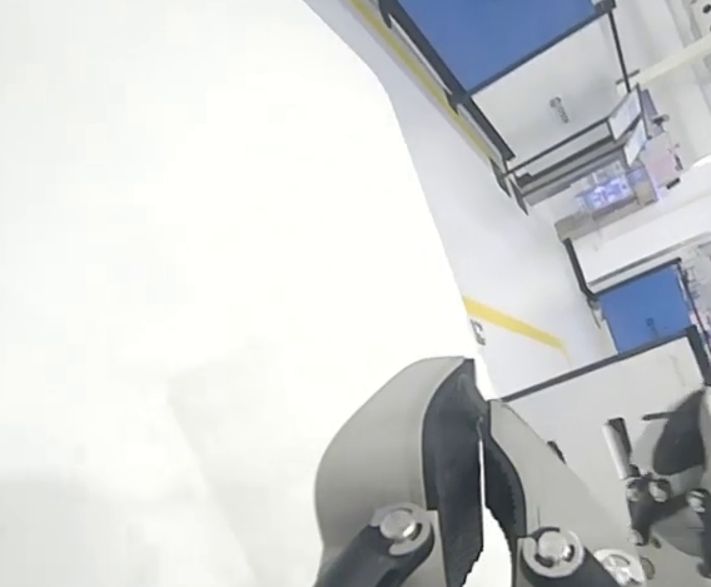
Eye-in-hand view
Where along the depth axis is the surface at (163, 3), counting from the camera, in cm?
37.5
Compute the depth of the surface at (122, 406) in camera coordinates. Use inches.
9.0
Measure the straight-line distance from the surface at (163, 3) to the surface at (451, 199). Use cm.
226.4
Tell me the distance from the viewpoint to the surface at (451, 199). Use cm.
256.1
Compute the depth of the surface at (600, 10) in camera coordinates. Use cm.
282.4
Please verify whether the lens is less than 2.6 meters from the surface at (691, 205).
No
